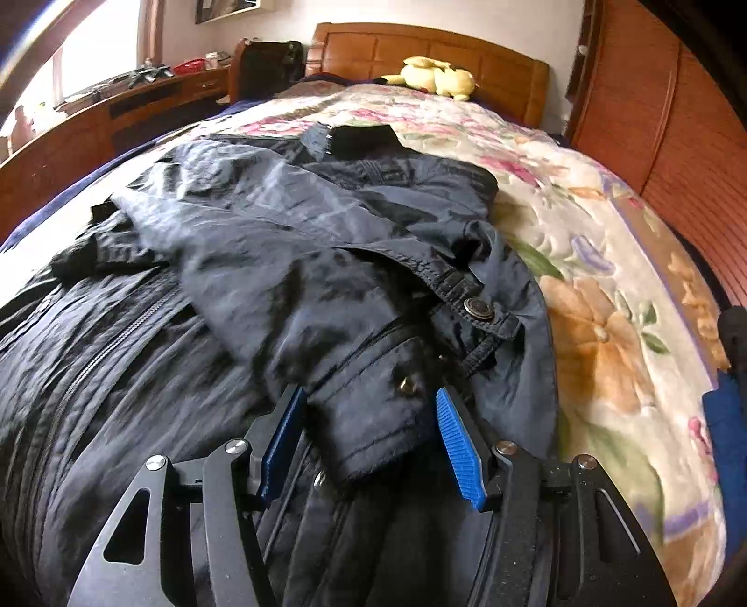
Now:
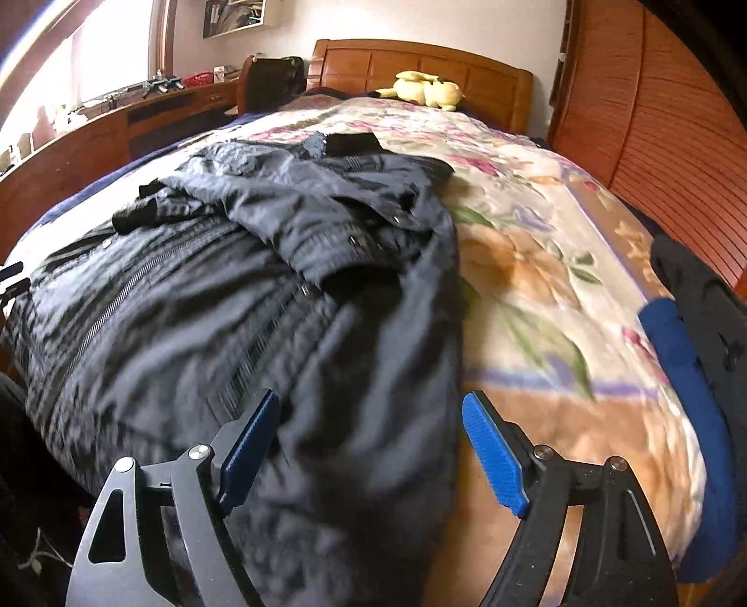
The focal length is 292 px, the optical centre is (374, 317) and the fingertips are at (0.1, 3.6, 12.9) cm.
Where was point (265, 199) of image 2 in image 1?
[233, 263]
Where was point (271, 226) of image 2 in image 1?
[246, 339]
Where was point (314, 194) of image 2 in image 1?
[319, 246]
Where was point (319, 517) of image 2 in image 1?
out of view
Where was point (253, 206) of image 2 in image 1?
[215, 275]
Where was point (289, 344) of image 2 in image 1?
out of view
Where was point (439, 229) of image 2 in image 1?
[528, 319]
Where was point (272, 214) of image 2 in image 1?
[248, 306]
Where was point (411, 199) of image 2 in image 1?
[473, 249]
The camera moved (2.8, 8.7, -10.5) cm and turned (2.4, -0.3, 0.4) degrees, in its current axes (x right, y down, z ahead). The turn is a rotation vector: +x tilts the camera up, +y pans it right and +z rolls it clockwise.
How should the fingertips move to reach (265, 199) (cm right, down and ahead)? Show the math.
Same point in image 1: (233, 263)
Lens distortion: too large to triangulate
Depth ≈ 25.0 cm
Right of the camera ≈ -10.5 cm
Down from the camera ≈ -11.4 cm
Offset = (right, down, depth) − fingertips = (-10.5, -11.4, 25.0) − (0.1, 3.6, 12.9) = (-10.6, -15.0, 12.1) cm
Between the fingers? no
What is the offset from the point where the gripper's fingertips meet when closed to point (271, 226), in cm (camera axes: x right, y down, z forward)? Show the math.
Same point in image 1: (246, 339)
Lens distortion: small
Without the rotation = (246, 339) rotated by (-2.4, 0.3, -0.4) degrees = (247, 352)
Parallax in y = 352 − 226 = 126 px
Pixels from centre = 352 − 317 = 35 px
Depth = (focal length × move down − pixels from centre × move ahead) / parallax = (292 × 8.7 − 35 × (-10.5)) / 126 = (2540.4 − (-367.5)) / 126 = 2907.9 / 126 = 23.1 cm
Right of the camera ≈ -8.9 cm
Down from the camera ≈ -7.9 cm
Offset = (right, down, depth) − fingertips = (-8.9, -7.9, 23.1) − (0.1, 3.6, 12.9) = (-9.0, -11.5, 10.2) cm
Between the fingers? no
